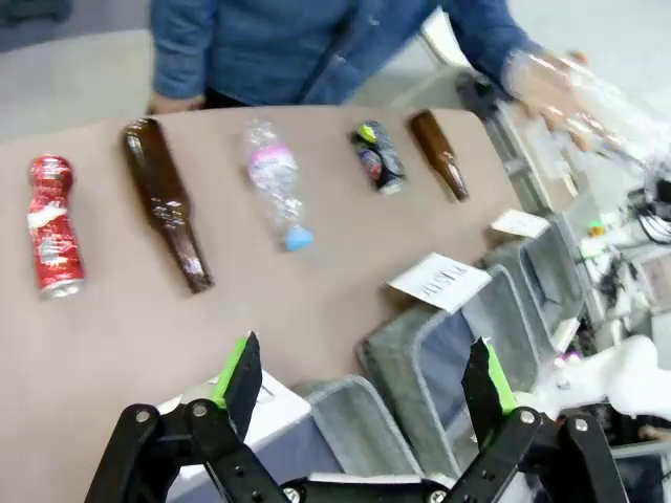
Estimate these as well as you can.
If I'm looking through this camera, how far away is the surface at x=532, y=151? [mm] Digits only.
1622
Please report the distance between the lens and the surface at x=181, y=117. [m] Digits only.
0.443
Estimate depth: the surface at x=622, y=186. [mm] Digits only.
2278
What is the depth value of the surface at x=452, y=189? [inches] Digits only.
28.0
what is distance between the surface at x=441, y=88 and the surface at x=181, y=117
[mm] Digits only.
2764
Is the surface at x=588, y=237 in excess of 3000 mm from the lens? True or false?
False.
